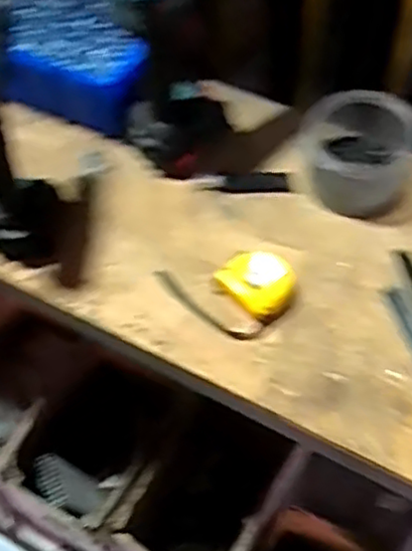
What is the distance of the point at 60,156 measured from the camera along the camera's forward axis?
875mm

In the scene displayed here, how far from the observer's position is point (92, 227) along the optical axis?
0.800 m

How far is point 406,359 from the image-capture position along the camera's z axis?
0.684m

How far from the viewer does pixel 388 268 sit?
74.0cm

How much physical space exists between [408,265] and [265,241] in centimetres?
15.7

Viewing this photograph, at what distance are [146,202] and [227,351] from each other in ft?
0.730

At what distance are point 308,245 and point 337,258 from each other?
36 mm

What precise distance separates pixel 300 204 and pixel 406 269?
14.4cm

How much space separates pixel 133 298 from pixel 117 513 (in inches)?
16.91

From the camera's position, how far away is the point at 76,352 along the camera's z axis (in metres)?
1.281

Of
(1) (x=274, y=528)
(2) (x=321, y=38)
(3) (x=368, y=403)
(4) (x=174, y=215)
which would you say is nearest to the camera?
(3) (x=368, y=403)

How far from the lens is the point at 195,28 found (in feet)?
4.611

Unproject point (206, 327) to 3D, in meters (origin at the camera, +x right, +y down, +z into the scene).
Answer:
(0.000, 0.056, 0.712)

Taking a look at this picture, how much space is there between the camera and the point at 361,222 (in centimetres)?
78.3

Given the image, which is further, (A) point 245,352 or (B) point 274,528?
(B) point 274,528

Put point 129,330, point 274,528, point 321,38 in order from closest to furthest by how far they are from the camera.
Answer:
1. point 129,330
2. point 321,38
3. point 274,528

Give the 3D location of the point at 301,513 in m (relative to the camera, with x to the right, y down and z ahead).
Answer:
(0.167, 0.414, 1.143)

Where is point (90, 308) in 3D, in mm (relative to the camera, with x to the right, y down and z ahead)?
(-124, 37, 737)

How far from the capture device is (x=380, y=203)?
778 mm

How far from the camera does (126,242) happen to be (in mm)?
791

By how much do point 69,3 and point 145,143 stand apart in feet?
0.820

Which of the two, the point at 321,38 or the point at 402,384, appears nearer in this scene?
the point at 402,384
